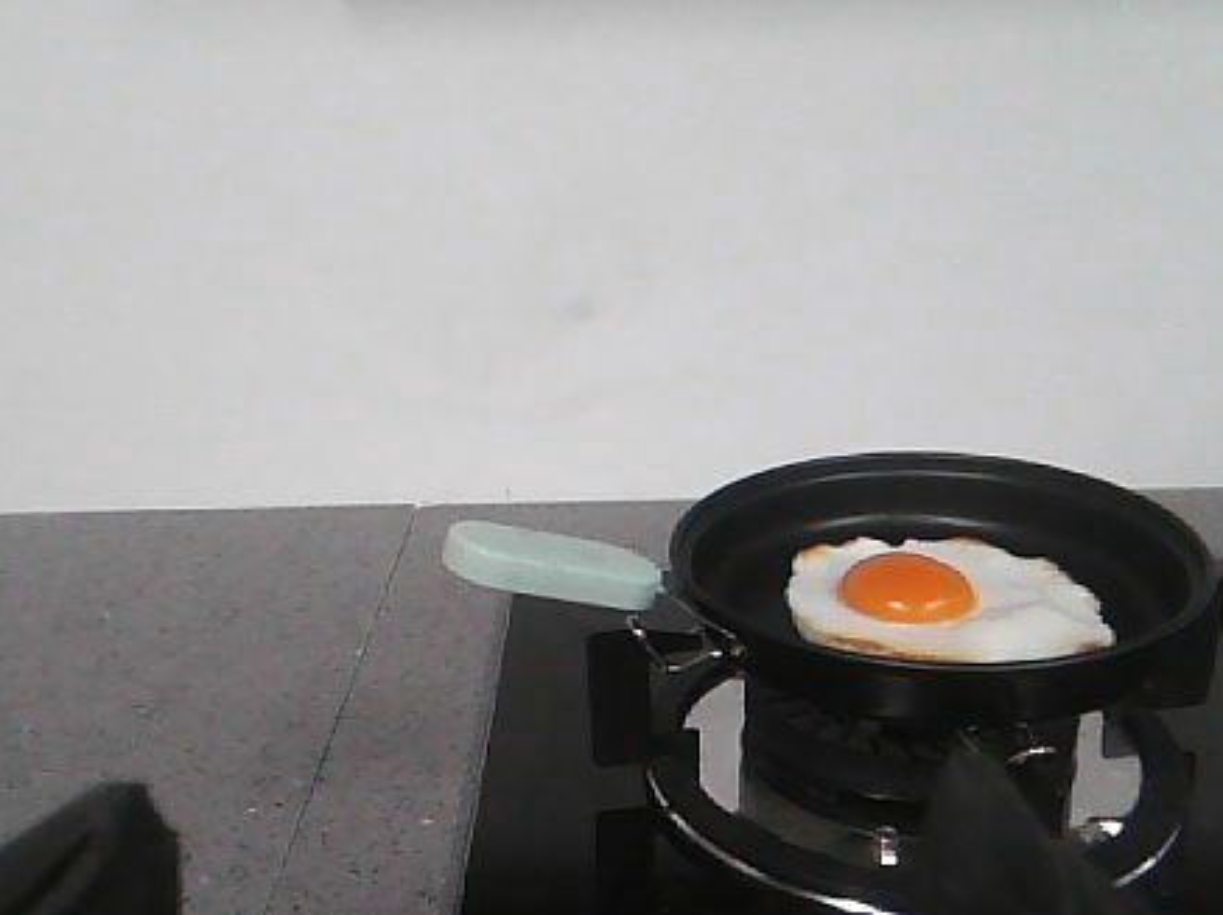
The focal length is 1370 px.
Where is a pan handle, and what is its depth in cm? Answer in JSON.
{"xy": [527, 561], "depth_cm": 37.4}
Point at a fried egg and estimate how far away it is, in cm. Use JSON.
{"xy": [961, 600], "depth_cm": 43.4}
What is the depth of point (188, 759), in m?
0.510
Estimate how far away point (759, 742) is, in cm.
46.2
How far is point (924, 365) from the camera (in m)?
0.703
